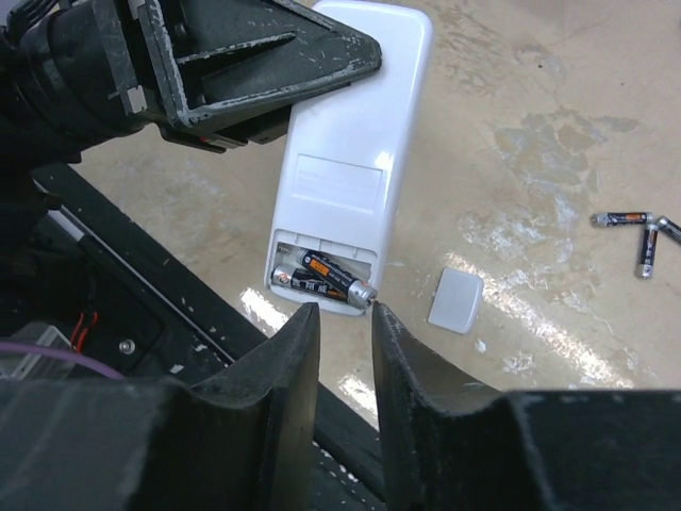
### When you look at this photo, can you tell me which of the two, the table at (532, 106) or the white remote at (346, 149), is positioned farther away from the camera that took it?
Probably the table.

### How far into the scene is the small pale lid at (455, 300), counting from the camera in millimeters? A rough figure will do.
About 347 mm from the camera.

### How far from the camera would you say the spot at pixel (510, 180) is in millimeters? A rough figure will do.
About 356 mm from the camera.

